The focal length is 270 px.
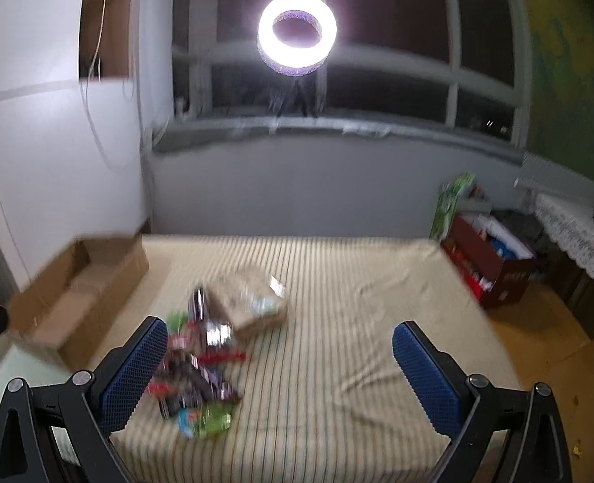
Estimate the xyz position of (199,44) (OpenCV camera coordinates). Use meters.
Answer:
(-0.544, -1.144, 1.202)

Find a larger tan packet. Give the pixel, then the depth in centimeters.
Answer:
[255, 304], 33.1 centimeters

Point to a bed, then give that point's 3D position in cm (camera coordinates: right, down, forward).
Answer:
(343, 317), at (6.4, 10.3, 35.7)

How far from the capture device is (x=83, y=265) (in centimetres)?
40.3

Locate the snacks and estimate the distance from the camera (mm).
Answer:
(202,370), 245 mm

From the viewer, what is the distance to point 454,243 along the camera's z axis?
0.875 m

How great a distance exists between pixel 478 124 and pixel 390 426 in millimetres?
2005

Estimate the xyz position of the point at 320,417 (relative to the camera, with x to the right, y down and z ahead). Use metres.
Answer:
(0.026, 0.174, 0.229)

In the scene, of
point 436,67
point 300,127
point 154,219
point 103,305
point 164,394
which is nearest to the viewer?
point 164,394

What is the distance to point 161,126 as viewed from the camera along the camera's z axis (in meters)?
0.827

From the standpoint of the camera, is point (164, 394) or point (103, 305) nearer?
point (164, 394)

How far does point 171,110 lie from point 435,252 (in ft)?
3.679

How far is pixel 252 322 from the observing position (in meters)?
0.311

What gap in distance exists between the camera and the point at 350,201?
0.946m

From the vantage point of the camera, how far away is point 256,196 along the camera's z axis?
36.44 inches

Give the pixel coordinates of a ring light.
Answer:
(297, 30)

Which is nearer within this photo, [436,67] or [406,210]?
[406,210]

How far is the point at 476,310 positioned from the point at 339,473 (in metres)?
0.312

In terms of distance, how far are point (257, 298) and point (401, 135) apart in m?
0.771

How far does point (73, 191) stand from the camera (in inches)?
19.23

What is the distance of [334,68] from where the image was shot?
1347 mm
